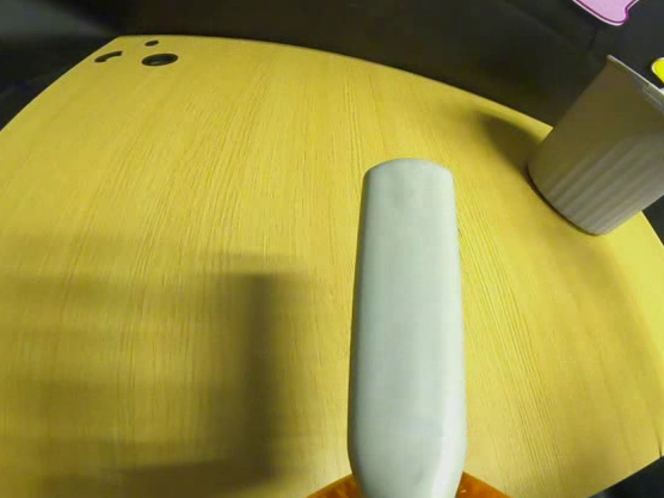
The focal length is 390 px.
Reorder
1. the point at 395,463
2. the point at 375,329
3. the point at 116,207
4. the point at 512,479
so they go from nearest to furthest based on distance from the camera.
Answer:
the point at 395,463, the point at 375,329, the point at 512,479, the point at 116,207

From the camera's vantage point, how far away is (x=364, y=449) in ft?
0.303

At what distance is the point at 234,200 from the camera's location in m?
0.307

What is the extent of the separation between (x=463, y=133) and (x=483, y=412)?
42.9 centimetres

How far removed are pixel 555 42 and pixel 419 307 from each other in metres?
0.623

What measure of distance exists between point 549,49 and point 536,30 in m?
0.052

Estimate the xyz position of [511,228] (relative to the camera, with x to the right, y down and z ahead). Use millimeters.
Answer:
(202, -31, 401)

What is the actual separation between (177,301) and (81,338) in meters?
0.073

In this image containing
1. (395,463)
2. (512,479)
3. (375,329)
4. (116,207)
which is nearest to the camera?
(395,463)

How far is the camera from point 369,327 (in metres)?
0.112

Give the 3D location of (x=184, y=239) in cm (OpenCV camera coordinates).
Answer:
(-11.0, -1.1, 27.0)

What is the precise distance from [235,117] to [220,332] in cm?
26.2

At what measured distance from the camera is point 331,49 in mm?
530

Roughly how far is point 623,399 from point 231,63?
26.21 inches

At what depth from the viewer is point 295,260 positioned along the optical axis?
28.7 cm

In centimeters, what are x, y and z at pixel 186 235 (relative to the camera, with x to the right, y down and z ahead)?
(-10.9, -1.4, 27.3)

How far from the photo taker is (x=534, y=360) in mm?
291

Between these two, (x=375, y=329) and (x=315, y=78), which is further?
(x=315, y=78)

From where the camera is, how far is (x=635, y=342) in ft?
1.155

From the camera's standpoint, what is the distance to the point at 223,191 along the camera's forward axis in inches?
12.20

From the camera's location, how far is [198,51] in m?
0.454

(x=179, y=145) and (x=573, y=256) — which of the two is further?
(x=573, y=256)

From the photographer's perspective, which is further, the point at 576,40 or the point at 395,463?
the point at 576,40
